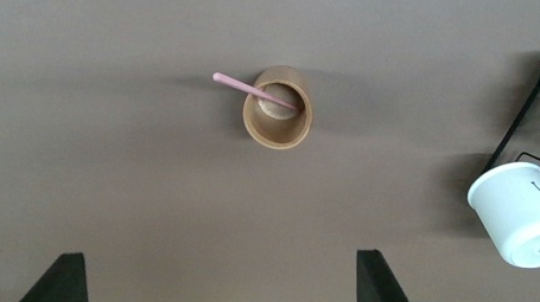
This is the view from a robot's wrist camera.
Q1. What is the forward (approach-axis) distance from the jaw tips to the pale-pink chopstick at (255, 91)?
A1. around 35.9cm

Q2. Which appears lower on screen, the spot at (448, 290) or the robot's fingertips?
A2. the spot at (448, 290)

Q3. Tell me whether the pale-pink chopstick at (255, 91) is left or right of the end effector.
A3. right

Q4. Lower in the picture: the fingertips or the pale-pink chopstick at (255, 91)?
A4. the fingertips

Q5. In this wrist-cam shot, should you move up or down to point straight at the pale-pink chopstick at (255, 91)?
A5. up

